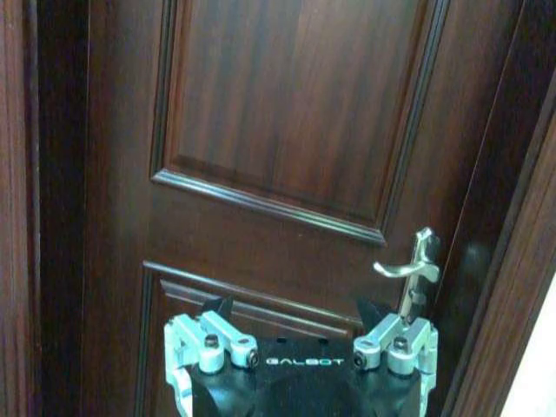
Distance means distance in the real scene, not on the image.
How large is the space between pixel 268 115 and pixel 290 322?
1.003 ft

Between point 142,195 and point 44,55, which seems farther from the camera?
point 142,195

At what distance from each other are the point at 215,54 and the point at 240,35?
48mm

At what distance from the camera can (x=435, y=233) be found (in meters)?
0.525

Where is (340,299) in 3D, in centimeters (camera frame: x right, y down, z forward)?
(11.8, 13.2, 55.8)

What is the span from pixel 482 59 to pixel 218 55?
0.441 meters

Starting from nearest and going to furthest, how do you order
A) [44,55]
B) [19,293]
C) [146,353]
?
[44,55] → [19,293] → [146,353]

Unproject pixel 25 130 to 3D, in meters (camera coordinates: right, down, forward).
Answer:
(-0.368, -0.085, 0.408)

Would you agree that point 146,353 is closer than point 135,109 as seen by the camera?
No

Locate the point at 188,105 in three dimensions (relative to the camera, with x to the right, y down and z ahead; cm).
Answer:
(-16.6, -14.0, 50.4)

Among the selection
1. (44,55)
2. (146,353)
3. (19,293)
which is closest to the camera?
(44,55)

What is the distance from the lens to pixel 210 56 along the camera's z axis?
487mm

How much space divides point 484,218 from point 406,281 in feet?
0.498

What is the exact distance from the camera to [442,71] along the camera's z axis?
47.5cm

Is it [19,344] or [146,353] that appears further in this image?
[146,353]

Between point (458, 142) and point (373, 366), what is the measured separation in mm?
470

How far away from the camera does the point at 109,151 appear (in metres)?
0.517

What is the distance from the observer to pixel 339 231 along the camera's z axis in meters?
0.532

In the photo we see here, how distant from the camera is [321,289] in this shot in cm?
55.6

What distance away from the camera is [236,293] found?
563mm

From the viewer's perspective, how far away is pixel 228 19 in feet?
1.561

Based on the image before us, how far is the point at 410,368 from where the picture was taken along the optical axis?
13.1cm

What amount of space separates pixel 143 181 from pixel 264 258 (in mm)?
250
